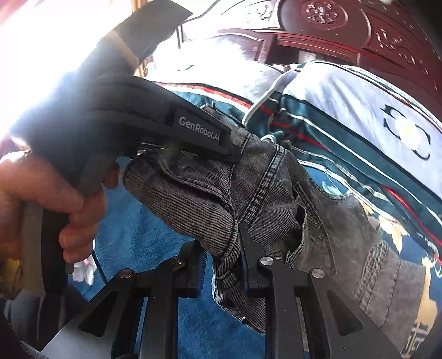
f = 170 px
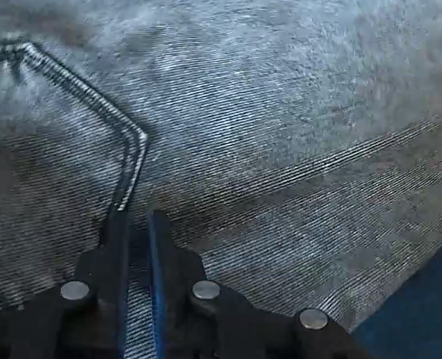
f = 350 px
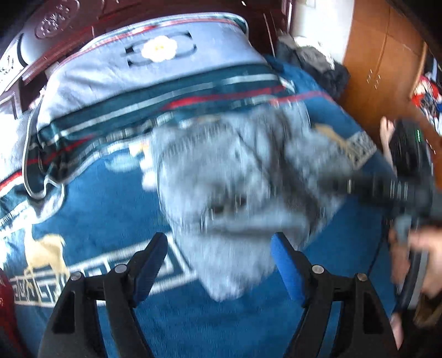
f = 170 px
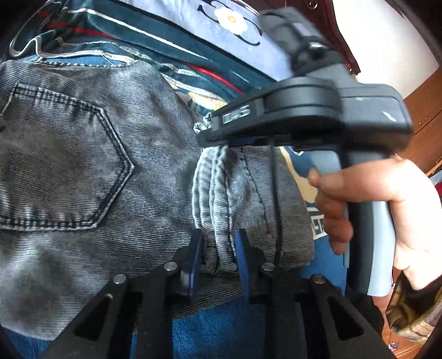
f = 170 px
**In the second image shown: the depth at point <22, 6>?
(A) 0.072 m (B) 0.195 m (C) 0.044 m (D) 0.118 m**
(D)

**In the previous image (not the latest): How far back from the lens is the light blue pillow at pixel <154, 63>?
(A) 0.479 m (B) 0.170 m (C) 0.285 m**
(C)

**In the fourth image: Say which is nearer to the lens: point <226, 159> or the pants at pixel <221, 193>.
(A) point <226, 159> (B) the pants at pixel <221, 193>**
(B)

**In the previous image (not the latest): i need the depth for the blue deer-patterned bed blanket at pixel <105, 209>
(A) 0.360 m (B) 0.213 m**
(B)

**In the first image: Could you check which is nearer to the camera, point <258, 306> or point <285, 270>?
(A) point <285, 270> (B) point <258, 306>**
(A)

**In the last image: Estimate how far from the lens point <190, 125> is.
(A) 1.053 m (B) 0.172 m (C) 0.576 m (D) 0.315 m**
(B)

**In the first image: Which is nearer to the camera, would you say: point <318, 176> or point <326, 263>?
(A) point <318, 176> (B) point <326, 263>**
(B)

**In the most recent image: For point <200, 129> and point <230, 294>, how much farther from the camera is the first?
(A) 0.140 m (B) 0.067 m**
(B)

